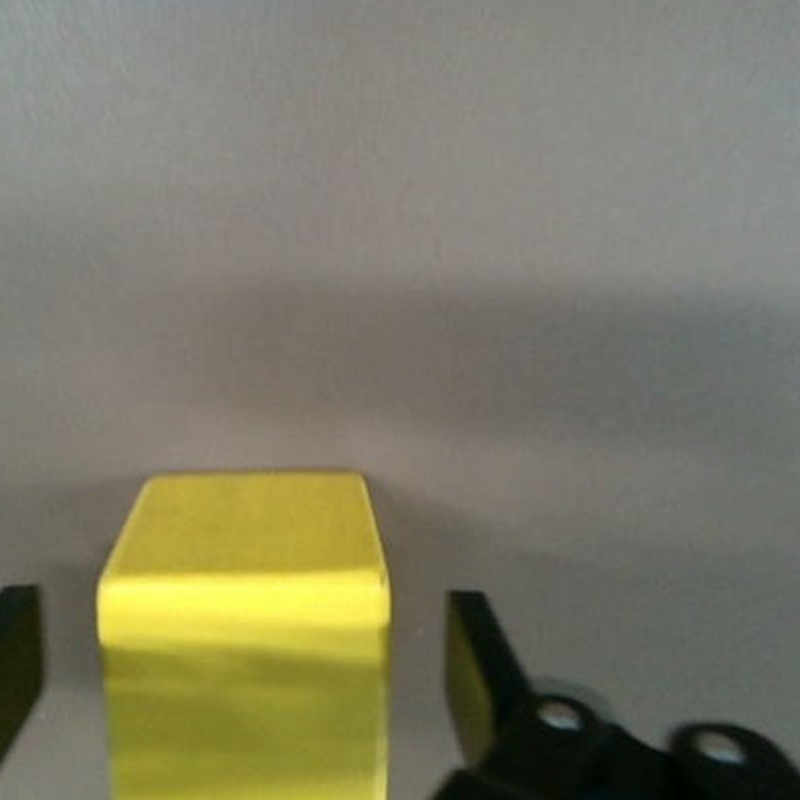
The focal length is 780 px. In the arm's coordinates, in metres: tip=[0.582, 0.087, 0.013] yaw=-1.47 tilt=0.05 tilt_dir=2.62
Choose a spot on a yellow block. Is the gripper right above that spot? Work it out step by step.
Yellow block: at (245, 594)
Where the gripper would land: (250, 619)
Error right in the image ~ 0.002 m
Error up in the image ~ 0.020 m
Image right, in the arm's axes = (cos(yaw), sin(yaw)) = (cos(-1.47), sin(-1.47)) = (0.101, -0.995)
Image up, in the arm's axes = (-sin(yaw), cos(yaw)) = (0.995, 0.101)
Move = error right * image right + error up * image up = 0.002 * (0.101, -0.995) + 0.020 * (0.995, 0.101) = (0.020, 0.000) m
Target = tip + move = (0.582, 0.087) + (0.020, 0.000) = (0.602, 0.087) m
Distance to move = sqrt(0.020**2 + 0.000**2) = 0.02000 m
Lined up (within 0.02 m)? 0.02000 >= 0.02, so no
